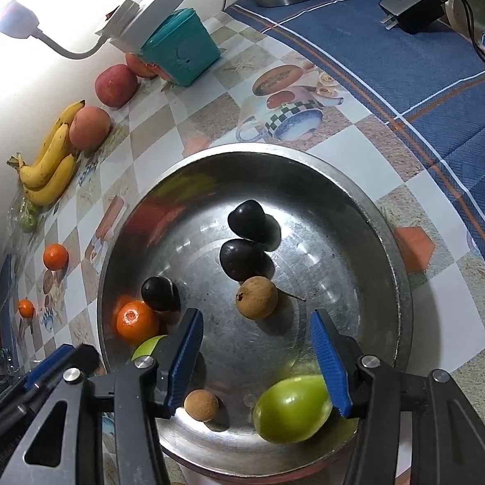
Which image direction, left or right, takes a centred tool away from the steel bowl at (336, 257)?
left
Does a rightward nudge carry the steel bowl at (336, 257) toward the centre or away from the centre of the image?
away from the centre
